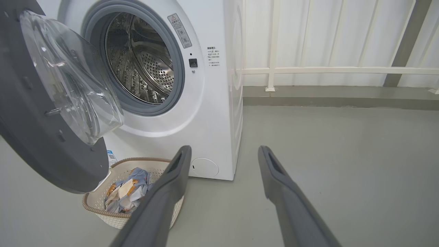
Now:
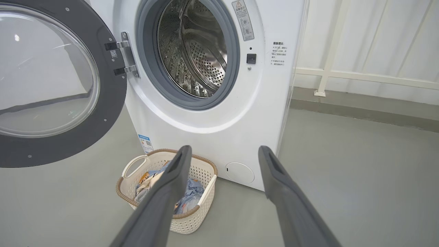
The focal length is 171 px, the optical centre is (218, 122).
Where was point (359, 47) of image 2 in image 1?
[295, 45]
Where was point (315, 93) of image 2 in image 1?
[266, 89]
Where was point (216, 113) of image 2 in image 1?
[173, 115]
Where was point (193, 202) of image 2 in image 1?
hidden
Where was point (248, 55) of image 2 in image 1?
[190, 60]
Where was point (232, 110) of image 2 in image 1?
[186, 110]
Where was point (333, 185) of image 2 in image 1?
[287, 164]
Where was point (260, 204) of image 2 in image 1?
[226, 192]
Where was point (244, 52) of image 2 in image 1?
[186, 58]
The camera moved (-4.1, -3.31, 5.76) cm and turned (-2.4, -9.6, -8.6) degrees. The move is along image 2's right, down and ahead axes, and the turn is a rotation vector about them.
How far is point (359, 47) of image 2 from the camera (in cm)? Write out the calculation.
Same point in image 1: (295, 45)
Lens distortion: too large to triangulate
Estimated depth ≈ 90.8 cm
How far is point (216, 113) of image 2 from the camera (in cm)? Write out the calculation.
Same point in image 1: (173, 115)
Lens distortion: small
Corrected for the turn = (173, 115) rotated by (2.4, 9.6, 8.6) degrees = (204, 104)
Parallax in x = 204 − 216 = -12 px
Pixels from centre = 204 − 218 = -14 px
Depth = (focal length × move right − pixels from centre × move ahead) / parallax = (171 × (-4.1) − (-14) × 5.76) / (-12) = (-701.1 − (-80.64)) / (-12) = -620.46 / (-12) = 51.7 cm
